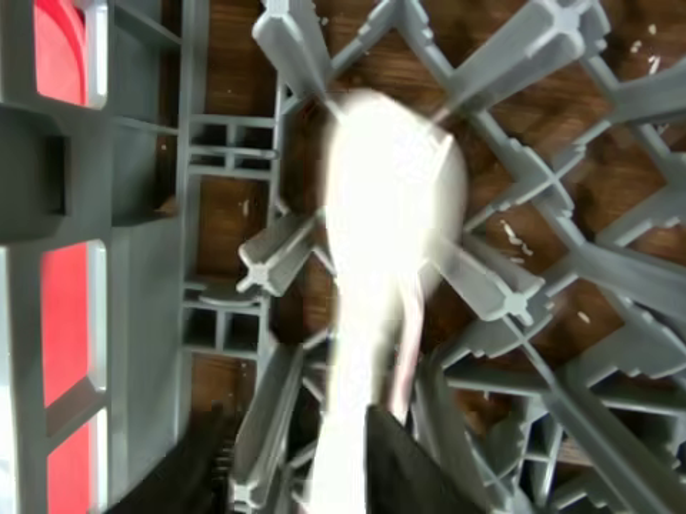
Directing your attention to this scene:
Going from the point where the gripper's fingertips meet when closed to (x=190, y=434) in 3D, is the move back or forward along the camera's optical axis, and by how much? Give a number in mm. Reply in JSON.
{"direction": "back", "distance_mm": 19}

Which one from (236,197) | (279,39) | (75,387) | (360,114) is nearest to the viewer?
(279,39)

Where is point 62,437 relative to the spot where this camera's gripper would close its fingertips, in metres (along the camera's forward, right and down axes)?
(0.024, -0.067, 0.015)

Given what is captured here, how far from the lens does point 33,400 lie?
0.105 m

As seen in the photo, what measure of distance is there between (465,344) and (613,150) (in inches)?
3.46

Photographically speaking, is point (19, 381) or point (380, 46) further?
point (380, 46)

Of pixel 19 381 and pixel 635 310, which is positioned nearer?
pixel 19 381

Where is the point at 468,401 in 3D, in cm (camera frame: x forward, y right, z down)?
(19.1, 4.9, 5.8)

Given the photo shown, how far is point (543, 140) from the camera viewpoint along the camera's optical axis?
0.576 feet

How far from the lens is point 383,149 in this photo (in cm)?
15.9

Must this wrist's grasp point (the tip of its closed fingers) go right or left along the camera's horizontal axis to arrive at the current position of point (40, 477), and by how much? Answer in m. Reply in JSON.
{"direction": "left", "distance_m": 0.068}

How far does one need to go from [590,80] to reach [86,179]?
16.9 centimetres

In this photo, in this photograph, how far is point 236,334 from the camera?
0.608 ft

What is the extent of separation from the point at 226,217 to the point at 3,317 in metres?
0.097

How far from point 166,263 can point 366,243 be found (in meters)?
0.074

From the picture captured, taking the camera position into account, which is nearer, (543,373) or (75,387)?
(75,387)

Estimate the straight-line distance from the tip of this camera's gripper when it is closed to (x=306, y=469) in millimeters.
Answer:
115

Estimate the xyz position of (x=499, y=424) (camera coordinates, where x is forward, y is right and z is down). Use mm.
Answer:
(189, 61, 66)

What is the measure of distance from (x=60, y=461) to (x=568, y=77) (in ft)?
0.895

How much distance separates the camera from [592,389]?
182 mm

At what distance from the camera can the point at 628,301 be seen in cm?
17.5

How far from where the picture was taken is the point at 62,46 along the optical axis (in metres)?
0.175

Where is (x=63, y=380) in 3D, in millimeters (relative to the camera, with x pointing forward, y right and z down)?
(202, -129, 57)

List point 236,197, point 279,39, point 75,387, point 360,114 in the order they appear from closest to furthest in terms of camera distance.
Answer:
point 279,39, point 75,387, point 360,114, point 236,197

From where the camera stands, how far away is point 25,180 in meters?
0.098

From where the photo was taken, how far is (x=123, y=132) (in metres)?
0.138
